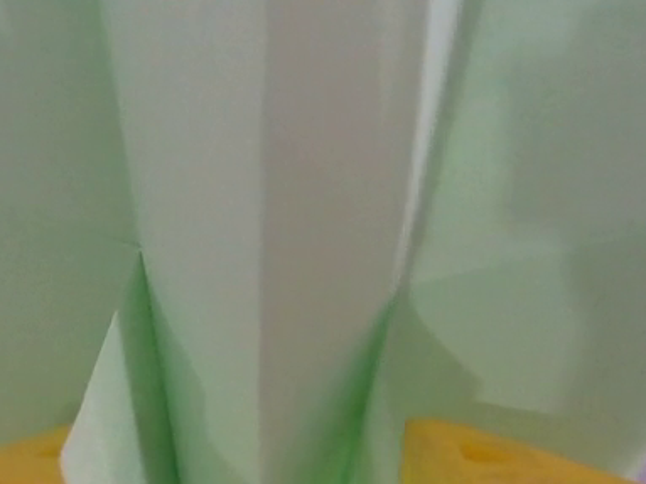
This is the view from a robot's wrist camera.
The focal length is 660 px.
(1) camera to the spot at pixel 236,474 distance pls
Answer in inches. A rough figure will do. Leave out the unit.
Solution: 3
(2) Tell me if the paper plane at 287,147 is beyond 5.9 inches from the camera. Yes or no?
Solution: no
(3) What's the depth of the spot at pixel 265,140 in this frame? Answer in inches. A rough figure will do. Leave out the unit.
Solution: 3
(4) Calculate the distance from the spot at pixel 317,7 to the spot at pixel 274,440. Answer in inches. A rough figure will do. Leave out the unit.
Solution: 2
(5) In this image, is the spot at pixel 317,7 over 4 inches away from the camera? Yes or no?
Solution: no
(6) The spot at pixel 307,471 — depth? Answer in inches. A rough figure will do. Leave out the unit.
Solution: 3
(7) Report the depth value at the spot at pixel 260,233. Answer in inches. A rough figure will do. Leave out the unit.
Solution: 3
